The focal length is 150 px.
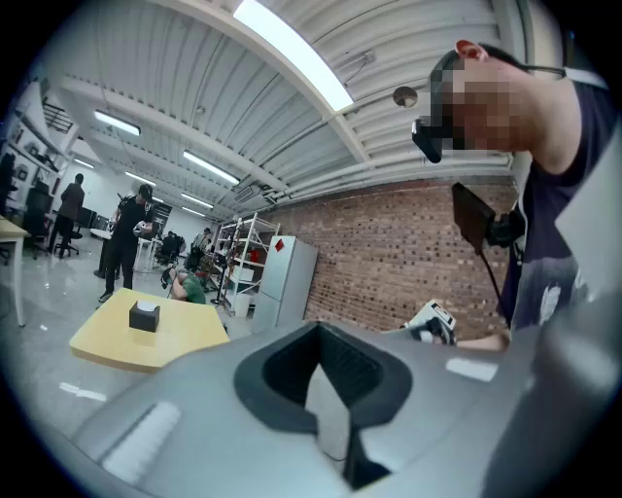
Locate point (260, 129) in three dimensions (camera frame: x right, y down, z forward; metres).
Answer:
(-0.793, -1.750, 1.740)

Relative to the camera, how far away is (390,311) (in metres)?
1.433

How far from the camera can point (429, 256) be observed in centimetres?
132.3

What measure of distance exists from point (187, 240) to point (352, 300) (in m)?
6.441

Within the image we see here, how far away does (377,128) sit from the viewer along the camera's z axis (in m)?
1.402

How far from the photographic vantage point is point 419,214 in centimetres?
148.5

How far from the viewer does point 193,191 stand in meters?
4.242

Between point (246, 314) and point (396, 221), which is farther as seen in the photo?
point (246, 314)

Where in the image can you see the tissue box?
(144,316)

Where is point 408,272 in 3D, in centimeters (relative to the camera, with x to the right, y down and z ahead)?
(101.8, 26.4, 142.5)

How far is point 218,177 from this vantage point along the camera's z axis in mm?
3273

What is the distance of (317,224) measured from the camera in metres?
2.516

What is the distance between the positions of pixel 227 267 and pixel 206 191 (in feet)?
10.158

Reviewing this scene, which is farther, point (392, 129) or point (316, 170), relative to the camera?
point (316, 170)

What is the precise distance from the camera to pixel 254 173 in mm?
2605

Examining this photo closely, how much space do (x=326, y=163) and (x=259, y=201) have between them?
2.207m

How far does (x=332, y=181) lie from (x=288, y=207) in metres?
1.441

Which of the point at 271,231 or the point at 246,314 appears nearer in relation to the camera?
the point at 246,314
